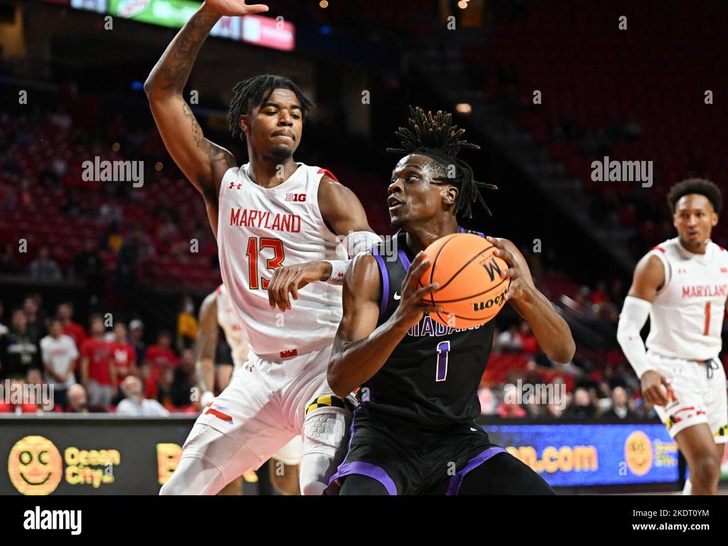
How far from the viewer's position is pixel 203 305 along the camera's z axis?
26.8ft

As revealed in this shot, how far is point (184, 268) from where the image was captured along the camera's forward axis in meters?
14.5

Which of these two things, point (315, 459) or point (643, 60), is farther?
point (643, 60)

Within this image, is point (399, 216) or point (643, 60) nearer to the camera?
point (399, 216)

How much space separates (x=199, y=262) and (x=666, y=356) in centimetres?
980

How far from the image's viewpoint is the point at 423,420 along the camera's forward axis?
3.56 meters

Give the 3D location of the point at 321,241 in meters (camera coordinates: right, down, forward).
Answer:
(-0.19, -0.14, 4.29)

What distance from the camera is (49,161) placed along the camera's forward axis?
16.0m

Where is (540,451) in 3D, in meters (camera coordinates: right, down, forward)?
(1.58, 1.60, 8.47)

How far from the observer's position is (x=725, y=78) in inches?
795

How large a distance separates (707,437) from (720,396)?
1.56 feet

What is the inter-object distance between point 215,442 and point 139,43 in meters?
16.4

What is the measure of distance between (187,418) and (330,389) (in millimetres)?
3394

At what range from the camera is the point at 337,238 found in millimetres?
4262

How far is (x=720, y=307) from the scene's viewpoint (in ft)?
20.9

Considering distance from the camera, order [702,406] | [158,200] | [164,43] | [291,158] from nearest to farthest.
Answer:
[291,158]
[702,406]
[158,200]
[164,43]

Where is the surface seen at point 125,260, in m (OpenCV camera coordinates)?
(-3.30, -0.18, 13.13)

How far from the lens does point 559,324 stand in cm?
355

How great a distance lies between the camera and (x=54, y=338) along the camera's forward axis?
34.5 feet

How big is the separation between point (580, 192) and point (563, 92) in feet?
8.40

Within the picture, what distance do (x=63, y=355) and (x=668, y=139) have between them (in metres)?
13.8

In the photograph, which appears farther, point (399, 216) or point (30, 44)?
point (30, 44)

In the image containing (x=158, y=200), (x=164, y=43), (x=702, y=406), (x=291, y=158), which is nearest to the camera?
(x=291, y=158)
